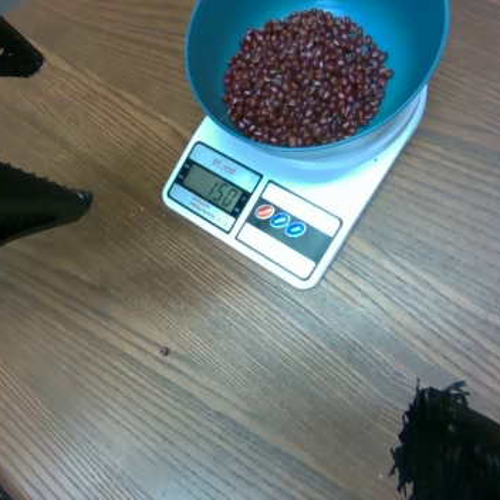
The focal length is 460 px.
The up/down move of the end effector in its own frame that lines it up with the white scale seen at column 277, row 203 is 54mm down.
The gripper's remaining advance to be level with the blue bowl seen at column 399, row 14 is 290mm.
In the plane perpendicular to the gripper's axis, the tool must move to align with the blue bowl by 149mm right and 83mm up.
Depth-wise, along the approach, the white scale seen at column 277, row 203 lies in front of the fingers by 277mm.
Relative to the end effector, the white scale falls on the right.
